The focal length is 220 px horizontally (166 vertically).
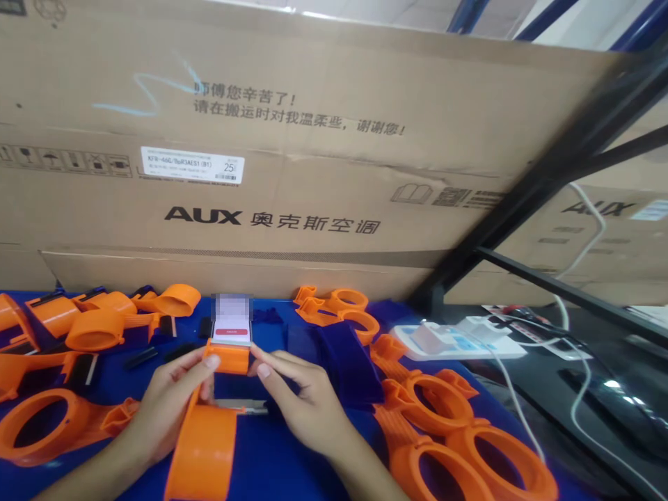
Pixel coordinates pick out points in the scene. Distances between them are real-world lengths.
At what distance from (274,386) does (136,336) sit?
0.279 meters

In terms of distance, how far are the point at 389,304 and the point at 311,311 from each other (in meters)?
0.245

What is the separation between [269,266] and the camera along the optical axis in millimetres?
468

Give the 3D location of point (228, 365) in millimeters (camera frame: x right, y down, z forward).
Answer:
(-125, 190, 253)

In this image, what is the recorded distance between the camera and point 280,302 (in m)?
0.507

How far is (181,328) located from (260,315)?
16.0cm

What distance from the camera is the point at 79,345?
0.235 meters

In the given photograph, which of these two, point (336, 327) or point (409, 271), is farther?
point (409, 271)

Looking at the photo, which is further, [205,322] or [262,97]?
[205,322]

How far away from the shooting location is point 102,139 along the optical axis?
0.655 feet

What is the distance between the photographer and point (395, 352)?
1.546ft

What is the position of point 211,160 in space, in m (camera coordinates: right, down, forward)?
(-0.166, -0.171, 0.275)

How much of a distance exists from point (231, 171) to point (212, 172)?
2.9 centimetres

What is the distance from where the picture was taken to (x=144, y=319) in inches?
12.61

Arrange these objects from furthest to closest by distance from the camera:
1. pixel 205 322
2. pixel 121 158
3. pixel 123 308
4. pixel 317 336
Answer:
1. pixel 317 336
2. pixel 205 322
3. pixel 123 308
4. pixel 121 158

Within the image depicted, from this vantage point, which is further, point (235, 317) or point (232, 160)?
point (235, 317)

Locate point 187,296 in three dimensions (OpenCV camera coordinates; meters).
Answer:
(-0.271, 0.121, 0.366)

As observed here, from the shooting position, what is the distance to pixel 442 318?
0.682 meters

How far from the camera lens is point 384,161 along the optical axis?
0.382 metres

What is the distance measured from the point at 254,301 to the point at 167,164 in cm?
39.0

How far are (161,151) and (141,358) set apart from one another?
16.71 inches

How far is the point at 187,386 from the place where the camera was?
20.2cm

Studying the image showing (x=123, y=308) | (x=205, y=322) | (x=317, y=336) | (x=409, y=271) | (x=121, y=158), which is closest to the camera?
(x=121, y=158)
